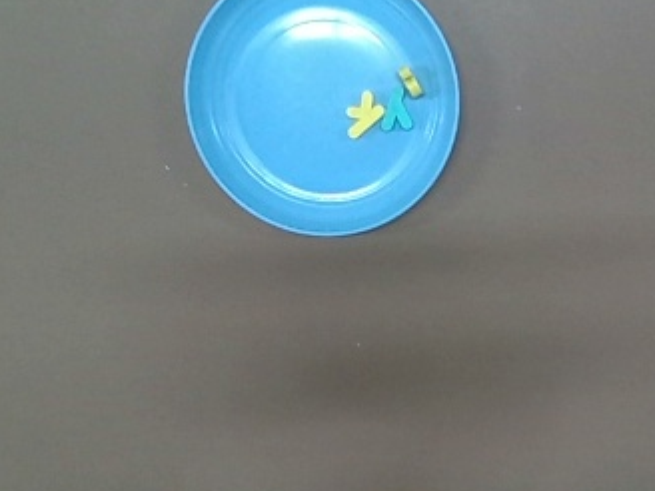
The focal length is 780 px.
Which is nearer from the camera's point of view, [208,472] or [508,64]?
[508,64]

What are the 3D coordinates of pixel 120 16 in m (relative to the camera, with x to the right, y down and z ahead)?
(-0.148, -0.167, 0.600)

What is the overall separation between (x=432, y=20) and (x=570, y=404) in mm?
330

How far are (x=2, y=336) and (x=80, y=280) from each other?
0.08 metres

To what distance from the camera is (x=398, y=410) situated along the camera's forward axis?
2.122 feet

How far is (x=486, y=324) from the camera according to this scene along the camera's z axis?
0.62 meters

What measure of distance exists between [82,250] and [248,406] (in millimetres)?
181

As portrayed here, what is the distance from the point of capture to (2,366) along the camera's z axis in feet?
2.22

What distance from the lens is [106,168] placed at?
2.061 feet

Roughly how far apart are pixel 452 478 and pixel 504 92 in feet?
1.08

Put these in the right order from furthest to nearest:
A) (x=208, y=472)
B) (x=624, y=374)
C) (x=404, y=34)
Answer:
(x=208, y=472), (x=624, y=374), (x=404, y=34)

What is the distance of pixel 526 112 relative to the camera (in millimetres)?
578

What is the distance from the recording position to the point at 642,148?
573 millimetres

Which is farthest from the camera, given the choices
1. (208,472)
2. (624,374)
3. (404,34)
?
(208,472)

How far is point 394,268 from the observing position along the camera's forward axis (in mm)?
619

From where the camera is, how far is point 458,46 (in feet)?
1.88

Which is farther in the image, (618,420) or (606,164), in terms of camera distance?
(618,420)

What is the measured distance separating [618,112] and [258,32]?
275 millimetres

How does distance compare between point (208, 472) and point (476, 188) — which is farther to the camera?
point (208, 472)

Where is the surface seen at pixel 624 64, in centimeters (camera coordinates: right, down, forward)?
(22.3, -13.7, 56.1)

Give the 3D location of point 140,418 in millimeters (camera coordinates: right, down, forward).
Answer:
(-154, 146, 675)

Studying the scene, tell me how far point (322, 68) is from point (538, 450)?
361 millimetres

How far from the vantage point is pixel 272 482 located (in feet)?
2.22
